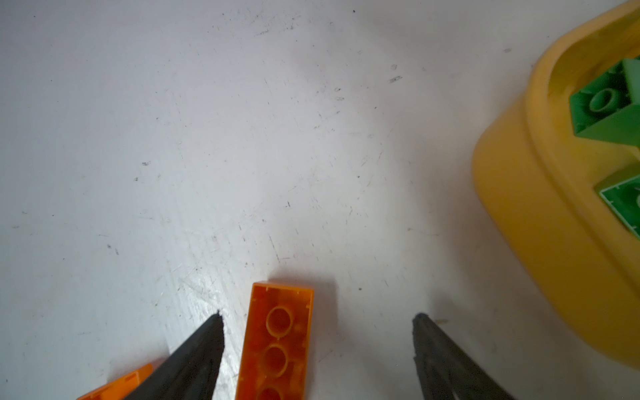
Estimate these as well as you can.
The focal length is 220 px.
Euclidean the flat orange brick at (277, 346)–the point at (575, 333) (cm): 16.6
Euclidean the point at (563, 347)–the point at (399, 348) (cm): 9.1
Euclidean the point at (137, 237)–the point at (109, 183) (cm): 4.3
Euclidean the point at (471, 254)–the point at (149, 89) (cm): 25.3
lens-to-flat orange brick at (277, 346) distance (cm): 10.8
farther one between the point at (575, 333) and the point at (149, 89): point at (149, 89)
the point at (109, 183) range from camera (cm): 15.4
